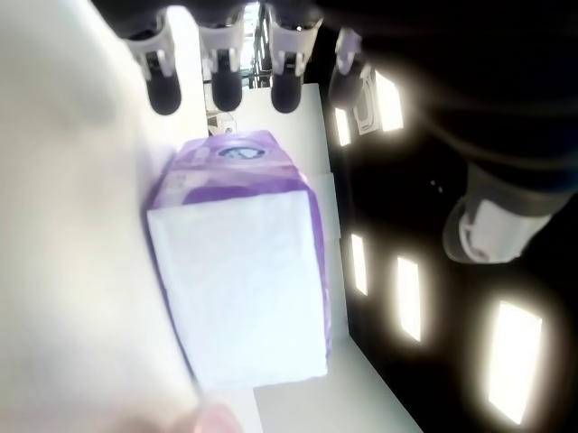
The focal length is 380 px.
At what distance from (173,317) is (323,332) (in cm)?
6.4

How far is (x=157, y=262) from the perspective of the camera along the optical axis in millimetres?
141

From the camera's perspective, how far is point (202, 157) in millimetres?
178

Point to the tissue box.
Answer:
(239, 271)

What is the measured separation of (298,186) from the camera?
0.13m

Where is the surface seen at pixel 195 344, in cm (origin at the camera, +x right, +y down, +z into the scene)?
(-3.8, 5.2, 14.7)

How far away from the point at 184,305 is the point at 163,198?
41 millimetres

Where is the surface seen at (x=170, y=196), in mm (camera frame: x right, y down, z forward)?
(-42, -8, 133)

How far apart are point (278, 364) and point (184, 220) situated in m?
0.08

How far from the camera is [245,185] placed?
136 mm

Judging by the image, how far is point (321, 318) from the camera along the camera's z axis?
0.15 m

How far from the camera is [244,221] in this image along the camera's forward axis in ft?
0.43

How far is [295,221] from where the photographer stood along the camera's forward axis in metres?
0.14

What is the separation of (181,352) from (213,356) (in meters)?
0.01

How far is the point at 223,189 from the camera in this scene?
0.13m
